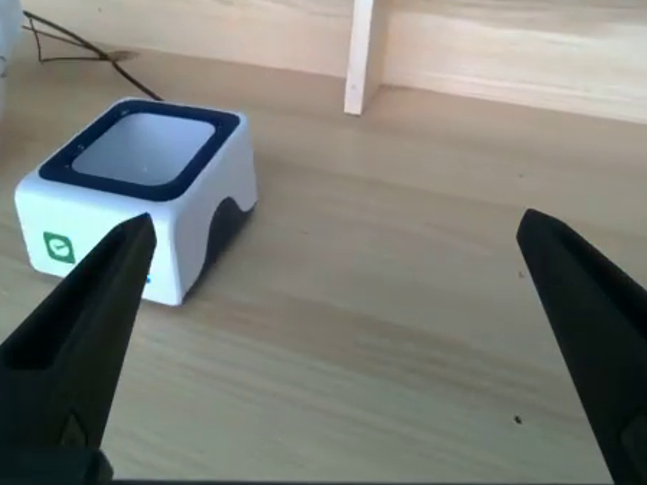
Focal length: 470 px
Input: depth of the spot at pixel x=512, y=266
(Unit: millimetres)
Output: 285 millimetres
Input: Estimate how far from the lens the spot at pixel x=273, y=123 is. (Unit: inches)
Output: 17.4 inches
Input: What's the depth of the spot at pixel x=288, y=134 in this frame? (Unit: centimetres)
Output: 42.4 centimetres
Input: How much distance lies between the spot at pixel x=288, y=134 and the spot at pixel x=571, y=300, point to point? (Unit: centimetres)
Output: 35.1 centimetres
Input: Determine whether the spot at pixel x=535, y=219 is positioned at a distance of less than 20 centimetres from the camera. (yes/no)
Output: yes
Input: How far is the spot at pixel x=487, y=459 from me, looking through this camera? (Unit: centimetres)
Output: 18.5 centimetres
